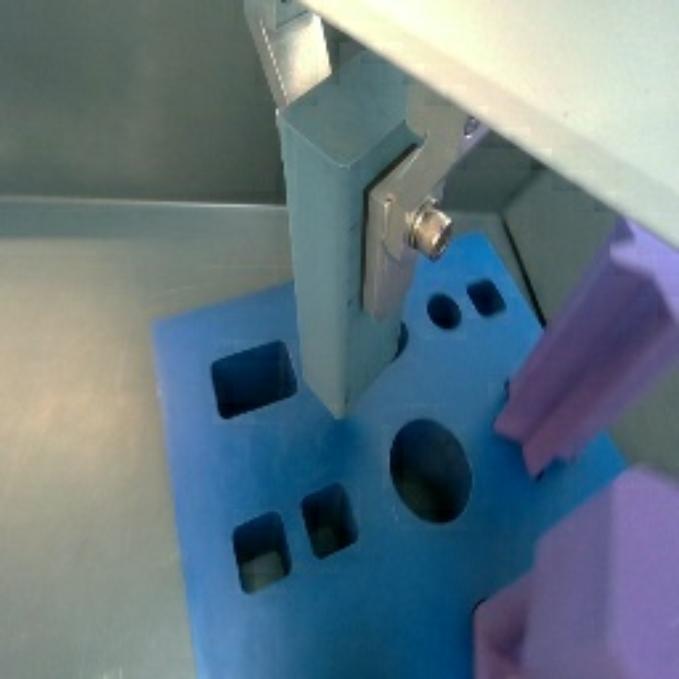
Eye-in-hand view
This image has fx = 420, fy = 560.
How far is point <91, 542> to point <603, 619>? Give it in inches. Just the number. 9.3
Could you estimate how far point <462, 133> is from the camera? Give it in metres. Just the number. 0.094
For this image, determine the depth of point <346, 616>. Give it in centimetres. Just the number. 17.8
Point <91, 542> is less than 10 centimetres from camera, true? No
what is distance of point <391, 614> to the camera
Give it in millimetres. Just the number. 180
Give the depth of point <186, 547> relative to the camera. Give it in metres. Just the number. 0.182
